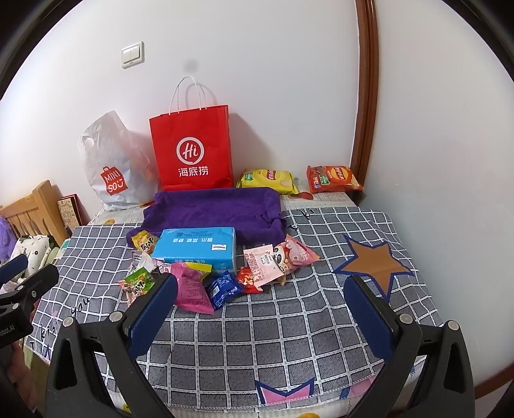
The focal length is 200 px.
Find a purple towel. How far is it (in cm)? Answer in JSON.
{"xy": [252, 209], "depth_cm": 53.0}
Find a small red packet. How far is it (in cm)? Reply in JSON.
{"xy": [245, 277], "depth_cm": 32.6}
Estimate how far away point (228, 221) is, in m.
0.490
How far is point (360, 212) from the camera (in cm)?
52.6
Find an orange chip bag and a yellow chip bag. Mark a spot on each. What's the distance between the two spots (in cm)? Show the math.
Orange chip bag: at (322, 177), depth ~ 63.7 cm
Yellow chip bag: at (277, 180), depth ~ 61.9 cm
Offset in the image plane ~ 15.5 cm
Depth offset = 63.7 - 61.9 = 1.8 cm
Total distance = sqrt(offset in the image plane**2 + depth offset**2) = sqrt(15.5**2 + 1.8**2) = 15.6 cm
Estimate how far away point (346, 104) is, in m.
0.572
